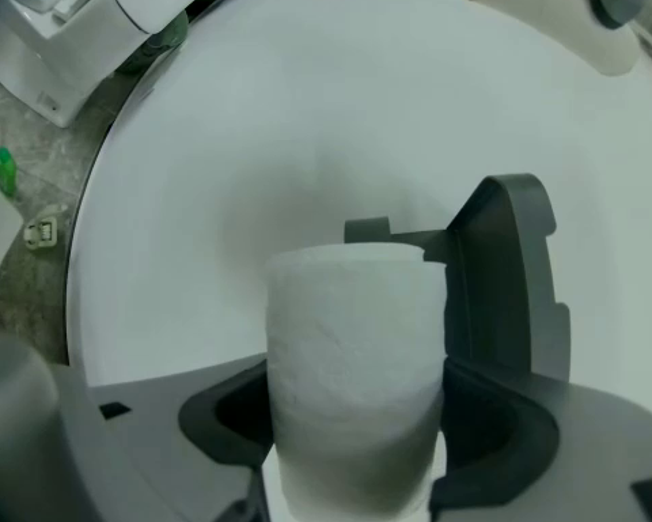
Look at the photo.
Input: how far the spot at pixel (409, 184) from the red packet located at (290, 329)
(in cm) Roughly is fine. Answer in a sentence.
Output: This image doesn't seem to have a red packet in it.
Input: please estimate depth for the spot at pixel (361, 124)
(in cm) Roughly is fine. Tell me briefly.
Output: Roughly 21cm.
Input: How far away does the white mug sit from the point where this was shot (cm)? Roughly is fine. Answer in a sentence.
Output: No white mug in view, so I can't say.
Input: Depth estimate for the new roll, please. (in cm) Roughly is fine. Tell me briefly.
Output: Close to 6cm.
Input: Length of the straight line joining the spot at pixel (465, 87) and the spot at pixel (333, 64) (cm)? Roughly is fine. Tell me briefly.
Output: Straight line: 20cm.
